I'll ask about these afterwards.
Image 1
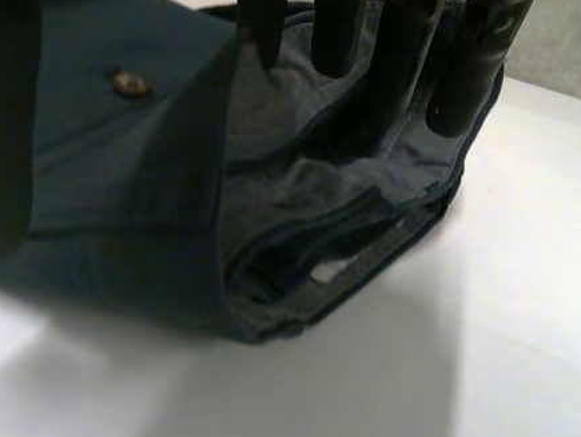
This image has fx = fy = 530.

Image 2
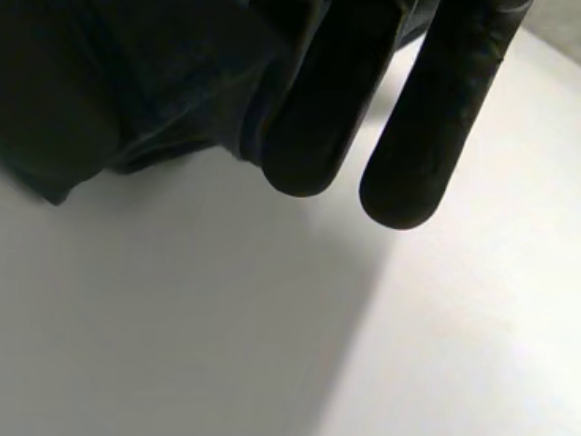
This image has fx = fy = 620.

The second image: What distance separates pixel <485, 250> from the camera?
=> 23.4 cm
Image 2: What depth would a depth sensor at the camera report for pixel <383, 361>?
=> 17.6 cm
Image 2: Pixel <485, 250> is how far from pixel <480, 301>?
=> 2.6 cm
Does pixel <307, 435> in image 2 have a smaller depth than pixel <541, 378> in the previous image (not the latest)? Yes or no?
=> yes
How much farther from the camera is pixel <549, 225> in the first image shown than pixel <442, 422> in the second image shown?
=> 12.1 cm
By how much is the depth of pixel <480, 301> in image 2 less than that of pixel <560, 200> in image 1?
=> 10.6 cm
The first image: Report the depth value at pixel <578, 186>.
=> 34.8 cm
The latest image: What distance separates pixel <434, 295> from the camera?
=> 20.4 cm
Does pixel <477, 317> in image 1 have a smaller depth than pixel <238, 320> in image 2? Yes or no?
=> no
